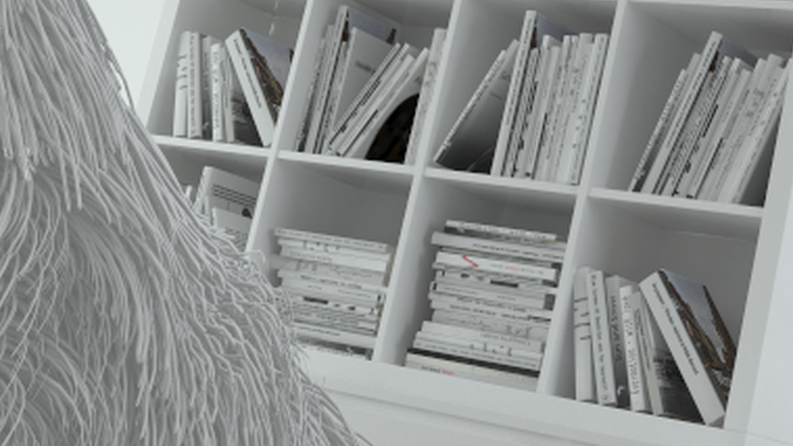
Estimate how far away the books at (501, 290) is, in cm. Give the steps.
Edge pixels: (433, 281), (555, 299)
Real size ≈ 23.8 cm
Apparent size = √((555 − 433)² + (299 − 281)²) = 123 px
Focal length ≈ 1850 px
Distance = focal length × real size / apparent size = 1850 × 23.8 / 123 = 358.0 cm
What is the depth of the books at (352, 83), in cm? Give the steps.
Edge pixels: (355, 18), (328, 140)
Real size ≈ 26.3 cm
Apparent size = √((355 − 328)² + (140 − 18)²) = 125 px
Distance = focal length × real size / apparent size = 1850 × 26.3 / 125 = 389.2 cm
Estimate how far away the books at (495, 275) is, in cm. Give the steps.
Edge pixels: (434, 269), (558, 278)
Real size ≈ 23.8 cm
Apparent size = √((558 − 434)² + (278 − 269)²) = 124 px
Distance = focal length × real size / apparent size = 1850 × 23.8 / 124 = 355.1 cm
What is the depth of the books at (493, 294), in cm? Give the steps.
Edge pixels: (429, 290), (556, 299)
Real size ≈ 24.5 cm
Apparent size = √((556 − 429)² + (299 − 290)²) = 127 px
Distance = focal length × real size / apparent size = 1850 × 24.5 / 127 = 356.9 cm
